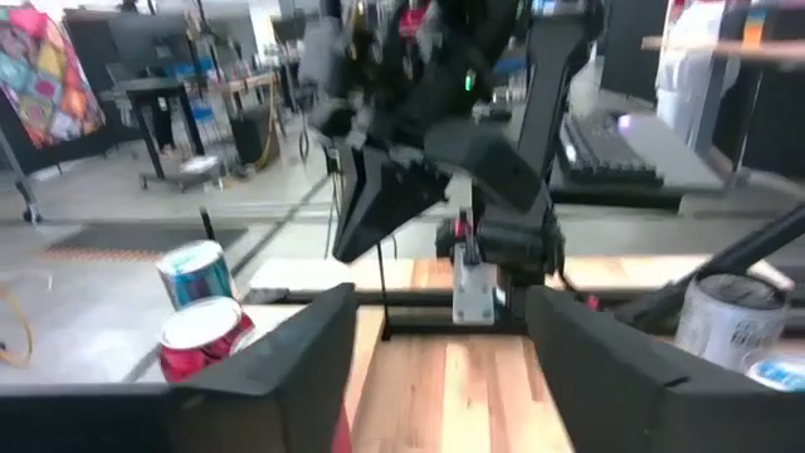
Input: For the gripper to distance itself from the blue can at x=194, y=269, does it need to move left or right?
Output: right
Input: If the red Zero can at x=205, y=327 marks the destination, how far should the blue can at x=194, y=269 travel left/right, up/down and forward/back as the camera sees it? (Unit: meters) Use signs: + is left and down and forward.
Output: -0.038, 0.034, -0.058
